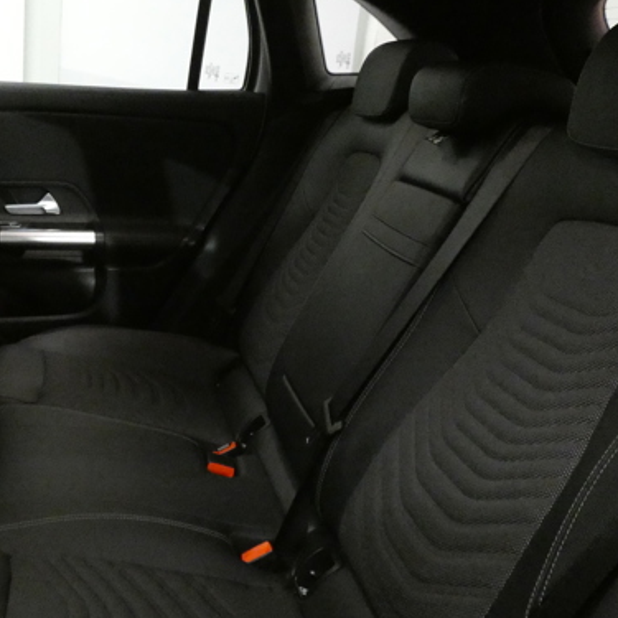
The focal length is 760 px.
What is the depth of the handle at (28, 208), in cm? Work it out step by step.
Endpoints: (3, 207), (59, 207)
Physical size ≈ 12.4 cm
Size in pixels = 59 - 3 = 56 px
Distance = focal length × physical size / size in pixels = 760 × 12.4 / 56 = 168.3 cm
